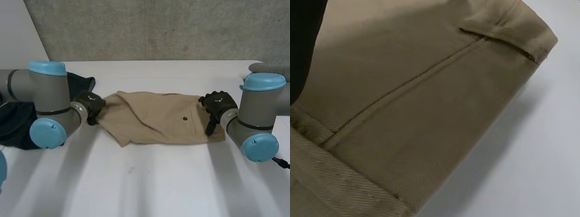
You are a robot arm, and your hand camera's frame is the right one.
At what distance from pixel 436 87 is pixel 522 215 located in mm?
80

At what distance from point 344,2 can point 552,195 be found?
0.539 feet

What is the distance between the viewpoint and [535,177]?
180 millimetres

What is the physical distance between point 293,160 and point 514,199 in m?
0.104

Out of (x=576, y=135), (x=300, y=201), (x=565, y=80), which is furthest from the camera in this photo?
(x=565, y=80)

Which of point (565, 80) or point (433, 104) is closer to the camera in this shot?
point (433, 104)

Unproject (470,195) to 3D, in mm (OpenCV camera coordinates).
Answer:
(17, 42, 152)

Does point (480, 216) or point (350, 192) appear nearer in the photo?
point (350, 192)

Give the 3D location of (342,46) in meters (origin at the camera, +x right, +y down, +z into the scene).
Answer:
(-0.046, -0.031, 0.163)

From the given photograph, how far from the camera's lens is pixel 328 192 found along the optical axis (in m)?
0.116

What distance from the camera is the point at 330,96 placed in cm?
14.2

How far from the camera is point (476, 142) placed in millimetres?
168

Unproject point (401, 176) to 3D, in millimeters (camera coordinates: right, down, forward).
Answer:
(-13, 28, 133)

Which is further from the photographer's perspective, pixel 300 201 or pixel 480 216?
pixel 480 216

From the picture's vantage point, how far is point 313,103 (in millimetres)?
137

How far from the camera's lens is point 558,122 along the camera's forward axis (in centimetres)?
22.8

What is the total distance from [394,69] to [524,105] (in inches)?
4.01

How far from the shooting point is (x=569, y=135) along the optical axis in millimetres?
223

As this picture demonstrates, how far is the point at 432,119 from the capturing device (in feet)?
0.518

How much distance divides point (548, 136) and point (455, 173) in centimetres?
8.9

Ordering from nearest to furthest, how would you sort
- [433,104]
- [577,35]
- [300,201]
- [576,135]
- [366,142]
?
[300,201] → [366,142] → [433,104] → [576,135] → [577,35]

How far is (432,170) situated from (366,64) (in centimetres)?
6.3

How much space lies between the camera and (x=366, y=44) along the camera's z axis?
0.171m
